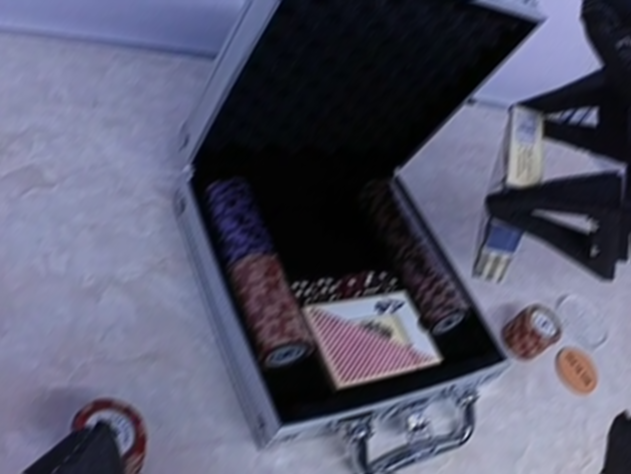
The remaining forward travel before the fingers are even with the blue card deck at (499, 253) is 0.21 m.
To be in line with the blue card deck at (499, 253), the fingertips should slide 0.08 m to the right.
